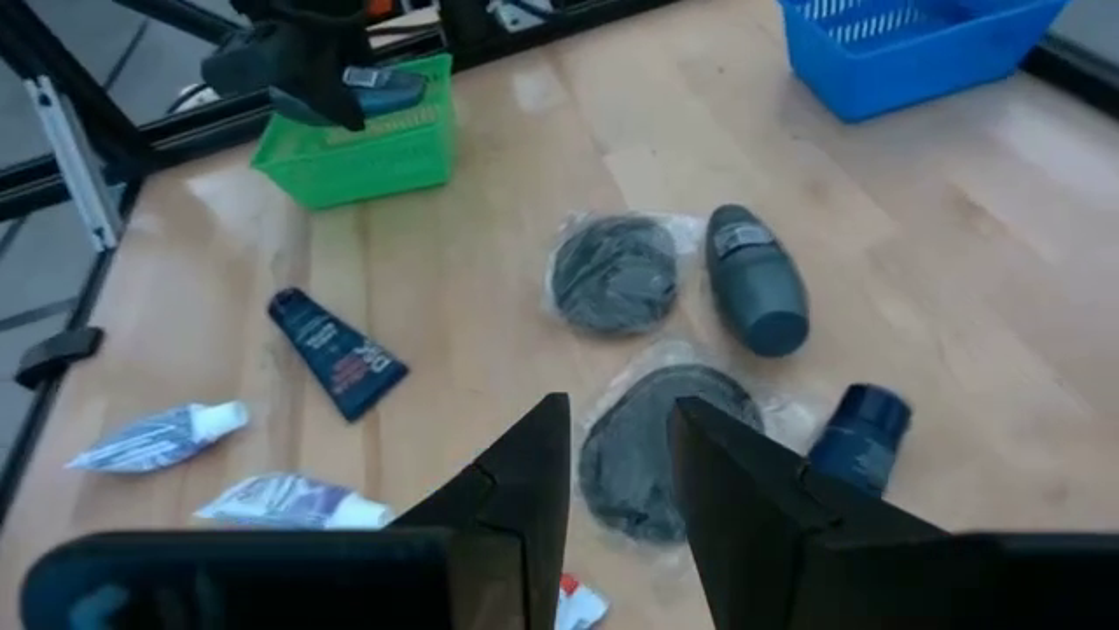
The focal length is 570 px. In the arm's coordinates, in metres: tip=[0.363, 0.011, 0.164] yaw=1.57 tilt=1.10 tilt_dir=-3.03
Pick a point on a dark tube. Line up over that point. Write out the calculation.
Dark tube: at (336, 356)
Going straight down, the gripper lands: below the picture
Error right in the picture ≈ -0.183 m
Error up in the picture ≈ 0.154 m
Picture right, in the arm's axes = (cos(yaw), sin(yaw)) = (cos(1.57), sin(1.57)) = (0.001, 1.000)
Picture up, in the arm's axes = (-sin(yaw), cos(yaw)) = (-1.000, 0.001)
Move = error right × picture right + error up × picture up = -0.183 × (0.001, 1.000) + 0.154 × (-1.000, 0.001) = (-0.154, -0.183) m
Goal = tip + move = (0.363, 0.011) + (-0.154, -0.183) = (0.209, -0.172) m
Distance to move = √((-0.154)² + (-0.183)²) = 0.239 m
Lined up before the move (within 0.02 m)? 0.239 ≥ 0.02, so no
